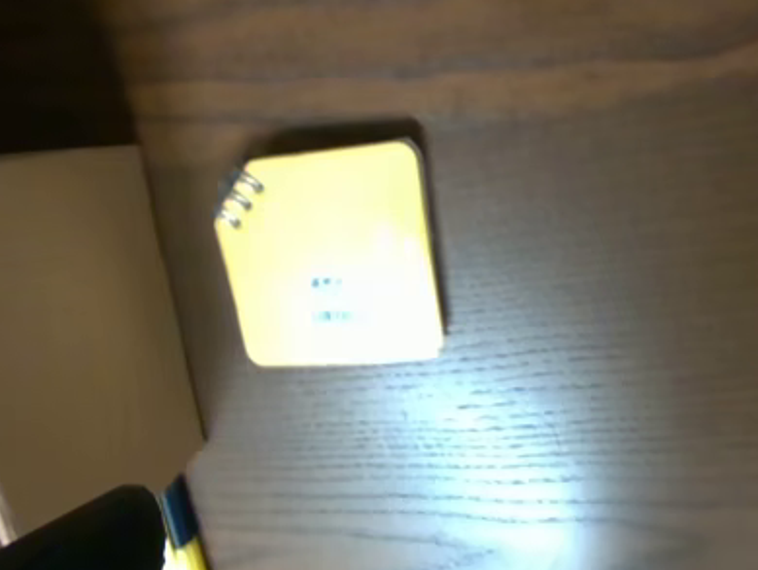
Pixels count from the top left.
Question: Compute the depth of the yellow spiral notepad in camera coordinates. A rough figure will do.
Answer: Roughly 23 cm from the viewpoint.

Question: would the yellow spiral notepad be more than 4 cm across
True or false?
Answer: True

